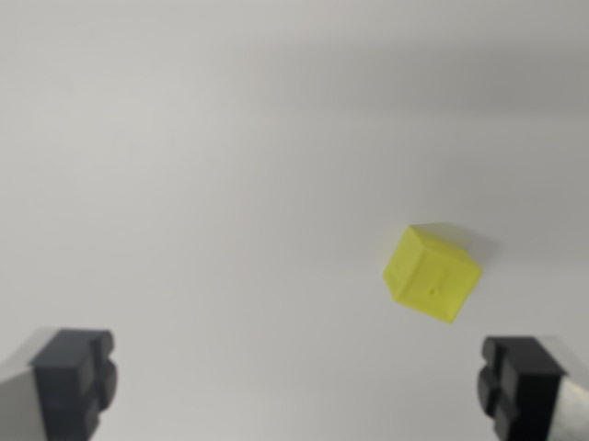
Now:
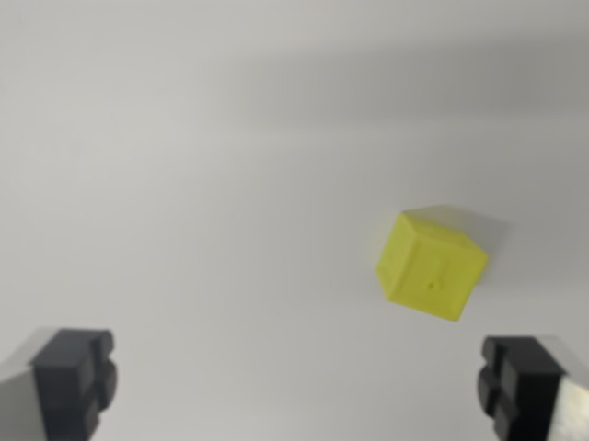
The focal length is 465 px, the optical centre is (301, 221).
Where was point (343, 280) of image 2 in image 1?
[354, 282]
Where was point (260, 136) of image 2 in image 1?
[292, 153]
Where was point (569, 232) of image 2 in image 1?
[552, 252]
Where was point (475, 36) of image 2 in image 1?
[482, 80]
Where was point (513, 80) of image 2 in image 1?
[512, 119]
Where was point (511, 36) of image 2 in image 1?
[513, 82]
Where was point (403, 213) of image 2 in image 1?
[411, 227]
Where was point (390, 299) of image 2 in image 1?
[397, 301]
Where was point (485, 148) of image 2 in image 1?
[484, 175]
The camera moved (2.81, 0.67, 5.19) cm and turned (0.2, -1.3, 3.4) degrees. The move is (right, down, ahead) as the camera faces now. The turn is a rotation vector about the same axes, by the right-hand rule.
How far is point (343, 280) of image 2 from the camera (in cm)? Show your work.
Same point in image 1: (354, 282)
Lens distortion: small
Without the rotation = (354, 282) rotated by (-0.2, 1.3, -3.4) degrees = (368, 280)
Shift in x = 368 - 343 = 25 px
Pixels from centre = 368 - 301 = 67 px
Depth = (focal length * move right - pixels from centre * move ahead) / shift = (465 * 2.81 - 67 * 5.19) / 25 = (1306.65 - 347.73) / 25 = 958.92 / 25 = 38.4 cm
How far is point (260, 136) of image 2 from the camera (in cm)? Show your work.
Same point in image 1: (292, 153)
Lens distortion: small
Without the rotation = (292, 153) rotated by (-0.2, 1.3, -3.4) degrees = (299, 155)
Shift in x = 299 - 260 = 39 px
Pixels from centre = 299 - 301 = -2 px
Depth = (focal length * move right - pixels from centre * move ahead) / shift = (465 * 2.81 - (-2) * 5.19) / 39 = (1306.65 - (-10.38)) / 39 = 1317.03 / 39 = 33.8 cm
